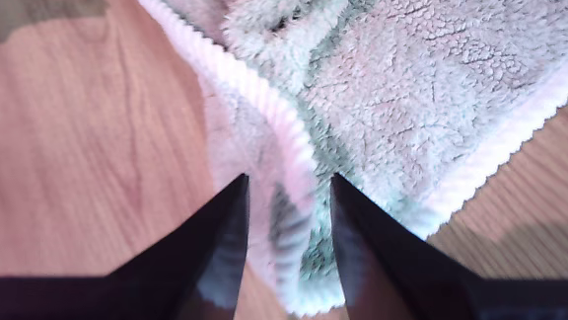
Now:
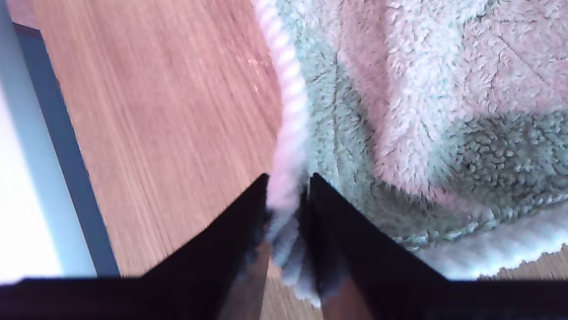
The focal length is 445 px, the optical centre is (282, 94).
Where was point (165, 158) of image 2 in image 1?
hidden
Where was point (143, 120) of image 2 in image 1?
[20, 251]
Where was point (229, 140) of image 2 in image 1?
[94, 260]
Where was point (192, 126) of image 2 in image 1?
[62, 251]
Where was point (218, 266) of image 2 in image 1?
on the gripper
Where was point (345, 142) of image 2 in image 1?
hidden
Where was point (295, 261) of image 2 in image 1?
moved
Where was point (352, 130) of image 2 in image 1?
hidden
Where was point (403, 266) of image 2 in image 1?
on the gripper
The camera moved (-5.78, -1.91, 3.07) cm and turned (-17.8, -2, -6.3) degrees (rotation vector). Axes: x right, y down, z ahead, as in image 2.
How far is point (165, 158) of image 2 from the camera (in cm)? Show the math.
In image 1: hidden, so can't triangulate
Estimated depth ~ 18.7 cm
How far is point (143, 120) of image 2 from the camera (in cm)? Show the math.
In image 1: (20, 251)
Lens distortion: small
Without the rotation = (20, 251) rotated by (17.8, 2, 6.3) degrees = (45, 79)
Shift in x = 45 - 143 = -98 px
Pixels from centre = 45 - 282 = -237 px
Depth = (focal length * move right - pixels from centre * move ahead) / shift = (445 * (-5.78) - (-237) * 3.07) / (-98) = (-2572.1 - (-727.59)) / (-98) = -1844.51 / (-98) = 18.8 cm
